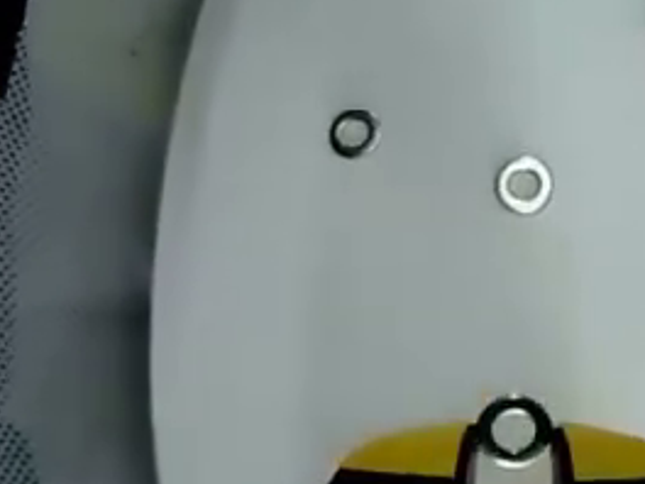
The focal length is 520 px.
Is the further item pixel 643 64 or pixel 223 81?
pixel 223 81

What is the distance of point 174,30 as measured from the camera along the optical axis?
9.19 inches

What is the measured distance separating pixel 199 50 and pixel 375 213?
11.6 centimetres

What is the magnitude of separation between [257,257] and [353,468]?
0.374 feet

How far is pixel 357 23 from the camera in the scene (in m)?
0.197

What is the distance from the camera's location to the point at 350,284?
6.98 inches

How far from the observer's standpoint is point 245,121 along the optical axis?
0.672ft

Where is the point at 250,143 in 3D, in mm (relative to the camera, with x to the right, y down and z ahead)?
(-30, -38, 202)

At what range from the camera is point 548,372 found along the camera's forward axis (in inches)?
5.89

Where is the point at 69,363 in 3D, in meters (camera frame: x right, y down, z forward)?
(-0.110, 0.050, 0.197)

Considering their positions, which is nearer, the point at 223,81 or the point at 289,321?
the point at 289,321

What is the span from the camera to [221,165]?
20.5 cm

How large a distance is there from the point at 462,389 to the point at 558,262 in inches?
2.05

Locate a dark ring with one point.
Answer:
[353, 133]

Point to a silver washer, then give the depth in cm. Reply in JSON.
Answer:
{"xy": [524, 182], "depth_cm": 16.3}

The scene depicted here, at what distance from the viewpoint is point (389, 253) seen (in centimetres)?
17.4

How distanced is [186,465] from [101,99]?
0.152 m

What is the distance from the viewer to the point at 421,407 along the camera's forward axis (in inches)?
6.37

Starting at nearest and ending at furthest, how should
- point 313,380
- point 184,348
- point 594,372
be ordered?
1. point 594,372
2. point 313,380
3. point 184,348
